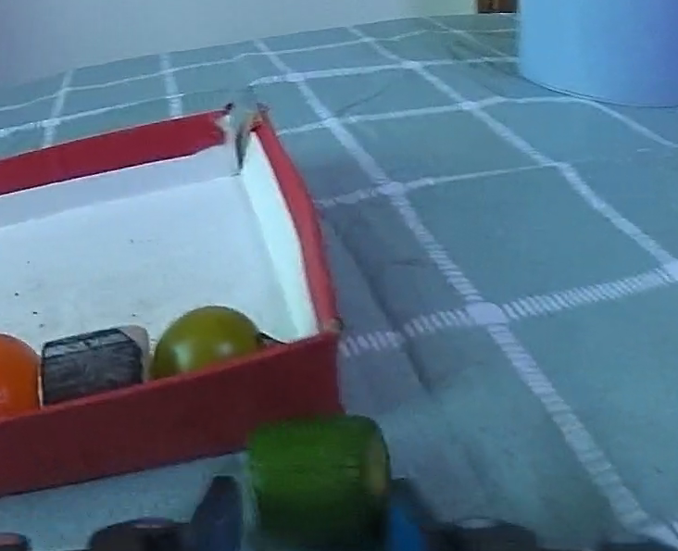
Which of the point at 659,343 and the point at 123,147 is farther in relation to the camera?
the point at 123,147

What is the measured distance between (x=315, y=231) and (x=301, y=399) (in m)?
0.065

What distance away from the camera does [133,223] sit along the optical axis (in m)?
0.307

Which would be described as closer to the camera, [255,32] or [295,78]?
[295,78]

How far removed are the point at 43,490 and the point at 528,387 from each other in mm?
147

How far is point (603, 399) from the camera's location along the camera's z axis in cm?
19.7

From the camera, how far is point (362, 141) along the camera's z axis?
1.252ft

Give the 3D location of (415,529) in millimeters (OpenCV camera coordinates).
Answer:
(13, 41, 106)

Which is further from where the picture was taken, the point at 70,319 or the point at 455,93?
the point at 455,93

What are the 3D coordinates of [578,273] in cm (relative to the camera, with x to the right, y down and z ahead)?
(9.3, -0.2, 25.7)

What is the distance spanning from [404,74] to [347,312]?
0.997ft

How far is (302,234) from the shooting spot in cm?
24.2

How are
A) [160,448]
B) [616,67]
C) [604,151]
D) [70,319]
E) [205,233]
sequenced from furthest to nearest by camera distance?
[616,67] > [604,151] > [205,233] > [70,319] > [160,448]

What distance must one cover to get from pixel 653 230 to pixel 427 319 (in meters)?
0.124

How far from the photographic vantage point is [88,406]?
0.162 metres

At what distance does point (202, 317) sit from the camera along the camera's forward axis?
7.46 inches

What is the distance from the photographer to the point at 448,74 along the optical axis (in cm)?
49.0

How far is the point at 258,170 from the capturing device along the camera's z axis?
1.030 feet

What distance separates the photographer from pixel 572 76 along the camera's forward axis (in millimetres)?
450

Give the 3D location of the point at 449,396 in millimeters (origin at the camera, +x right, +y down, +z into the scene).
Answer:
(33, 36, 203)

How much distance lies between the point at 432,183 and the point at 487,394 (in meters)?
0.150

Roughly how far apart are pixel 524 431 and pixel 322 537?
73 millimetres

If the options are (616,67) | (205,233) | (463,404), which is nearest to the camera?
(463,404)
